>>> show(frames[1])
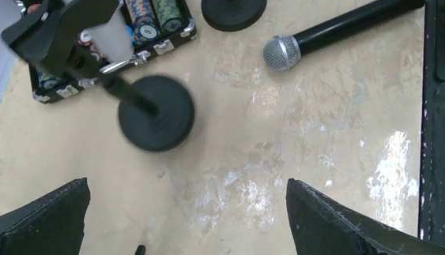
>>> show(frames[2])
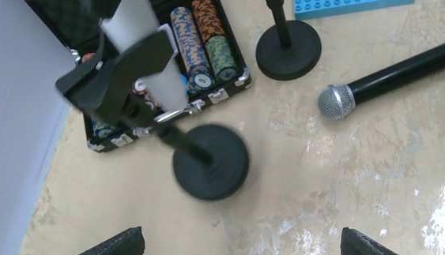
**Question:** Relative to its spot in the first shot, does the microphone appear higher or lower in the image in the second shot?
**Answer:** lower

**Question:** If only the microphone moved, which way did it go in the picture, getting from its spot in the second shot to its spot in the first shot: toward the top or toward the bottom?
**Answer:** toward the top

